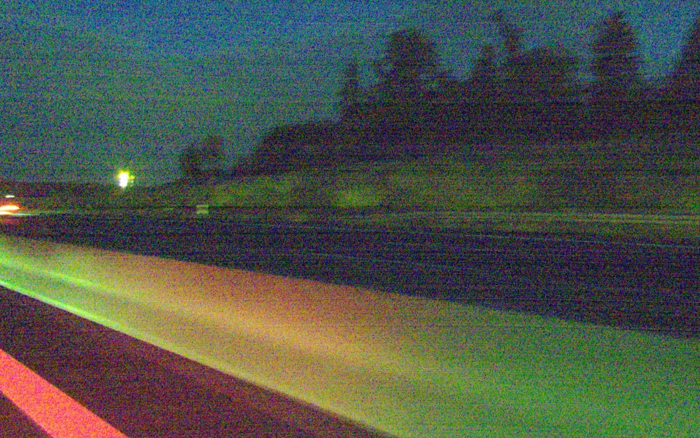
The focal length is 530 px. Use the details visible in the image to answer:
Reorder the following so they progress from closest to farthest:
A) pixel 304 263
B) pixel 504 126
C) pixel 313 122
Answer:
1. pixel 304 263
2. pixel 504 126
3. pixel 313 122

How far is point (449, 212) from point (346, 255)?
16.1m

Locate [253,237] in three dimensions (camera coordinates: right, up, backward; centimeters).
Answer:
(-385, -69, -2204)

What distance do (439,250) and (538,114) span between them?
3897 centimetres

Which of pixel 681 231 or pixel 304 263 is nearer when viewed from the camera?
pixel 304 263

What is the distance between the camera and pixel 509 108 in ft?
169

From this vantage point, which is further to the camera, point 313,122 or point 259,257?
point 313,122

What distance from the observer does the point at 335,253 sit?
14.9m

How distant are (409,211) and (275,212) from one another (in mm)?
12909

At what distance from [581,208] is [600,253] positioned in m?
11.8

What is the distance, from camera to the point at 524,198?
27.3 meters

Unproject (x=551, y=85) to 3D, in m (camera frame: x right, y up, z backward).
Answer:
(18.81, 12.09, -47.20)

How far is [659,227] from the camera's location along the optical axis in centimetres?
2041

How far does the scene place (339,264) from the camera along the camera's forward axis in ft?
40.8

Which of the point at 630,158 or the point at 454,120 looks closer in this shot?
the point at 630,158

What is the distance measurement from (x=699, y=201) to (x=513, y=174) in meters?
10.5

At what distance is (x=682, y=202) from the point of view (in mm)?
21164

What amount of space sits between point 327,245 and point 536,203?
44.5 ft

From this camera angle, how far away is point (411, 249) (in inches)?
612

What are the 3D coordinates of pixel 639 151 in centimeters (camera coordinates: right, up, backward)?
(1502, 337, -2599)

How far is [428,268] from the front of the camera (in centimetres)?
1137

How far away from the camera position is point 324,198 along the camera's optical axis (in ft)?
128

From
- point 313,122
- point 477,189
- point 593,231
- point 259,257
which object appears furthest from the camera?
point 313,122
